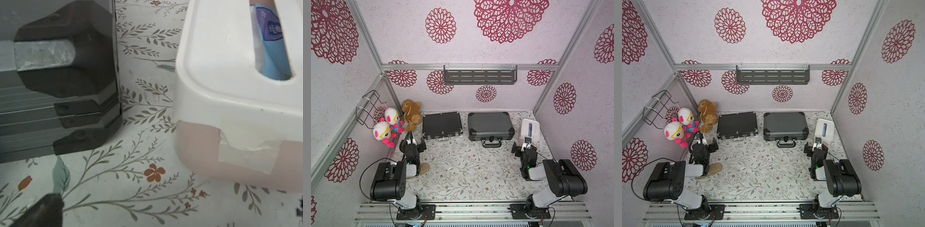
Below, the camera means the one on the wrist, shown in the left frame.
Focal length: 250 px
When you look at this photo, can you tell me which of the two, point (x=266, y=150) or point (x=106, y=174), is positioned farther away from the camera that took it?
Point (x=106, y=174) is further.
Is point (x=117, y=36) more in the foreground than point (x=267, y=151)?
no
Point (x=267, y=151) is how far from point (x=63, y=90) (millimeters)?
roughly 126 mm
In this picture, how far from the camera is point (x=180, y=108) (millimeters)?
148 mm, roughly.
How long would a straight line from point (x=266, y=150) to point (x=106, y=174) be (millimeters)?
117 mm
